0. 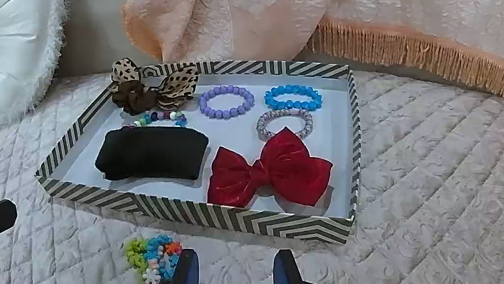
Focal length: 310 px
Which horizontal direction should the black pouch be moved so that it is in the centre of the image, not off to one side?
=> Right.
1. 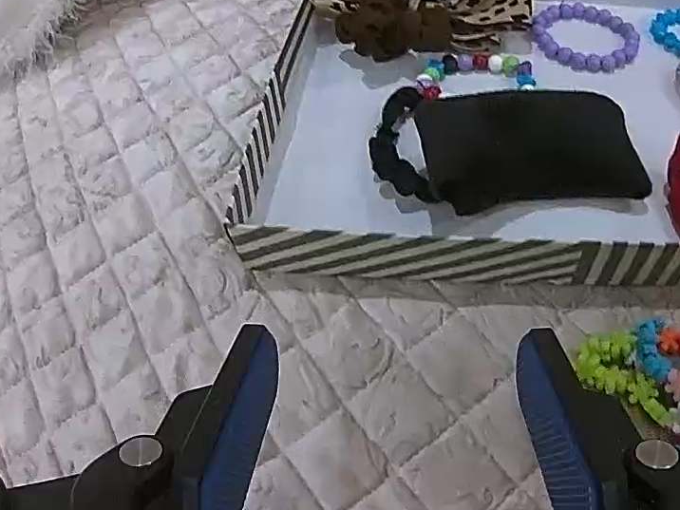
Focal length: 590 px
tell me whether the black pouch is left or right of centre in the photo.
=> Right.
